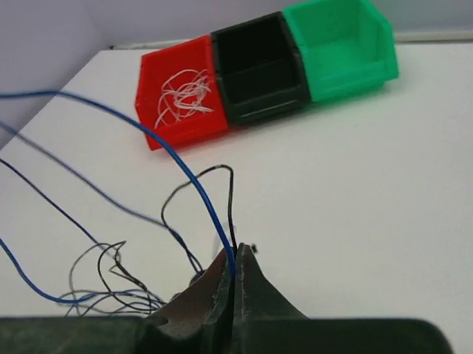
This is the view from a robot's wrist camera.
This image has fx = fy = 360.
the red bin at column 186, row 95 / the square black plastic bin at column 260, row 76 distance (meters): 0.130
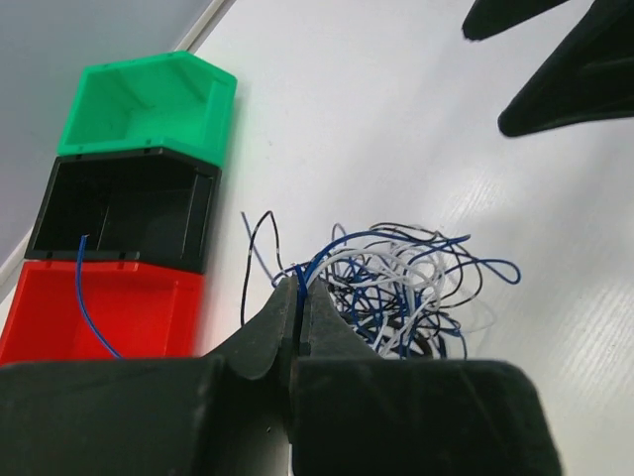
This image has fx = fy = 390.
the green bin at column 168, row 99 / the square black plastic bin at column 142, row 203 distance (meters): 0.139
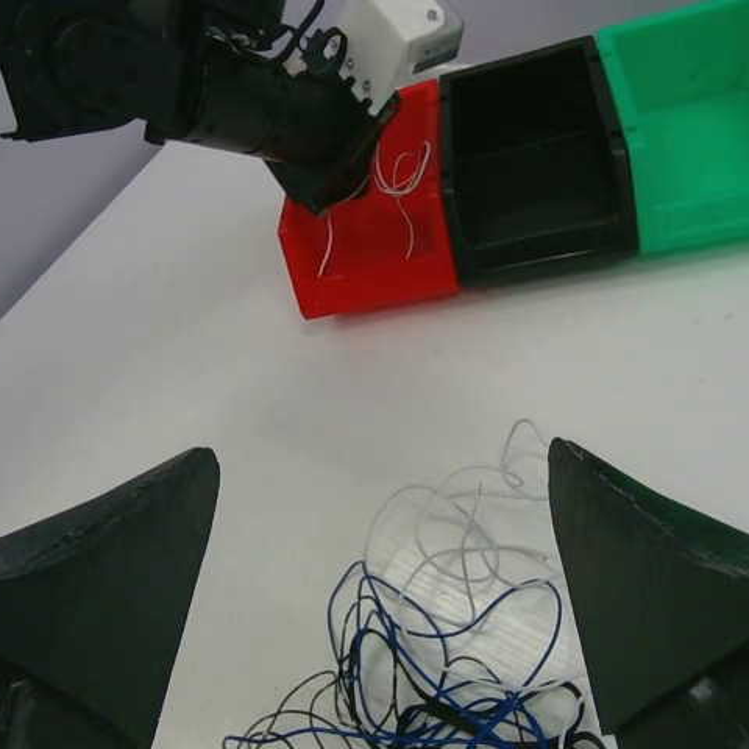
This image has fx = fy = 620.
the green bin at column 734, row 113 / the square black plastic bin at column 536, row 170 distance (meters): 0.154
